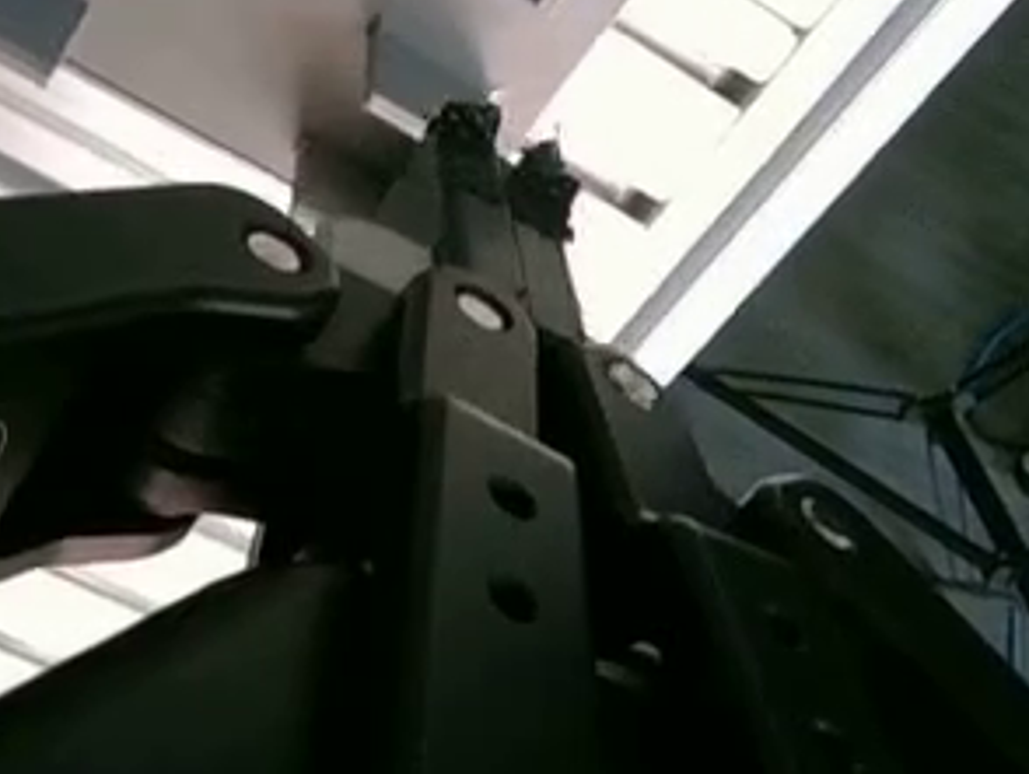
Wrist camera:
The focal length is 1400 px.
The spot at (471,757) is 27.3 centimetres above the tabletop.
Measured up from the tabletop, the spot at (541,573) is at 25.5 centimetres.
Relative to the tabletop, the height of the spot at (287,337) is 22.9 centimetres.
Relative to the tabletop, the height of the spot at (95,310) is 23.9 centimetres.
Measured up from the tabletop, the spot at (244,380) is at 23.1 centimetres.
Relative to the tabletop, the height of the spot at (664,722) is 26.0 centimetres.
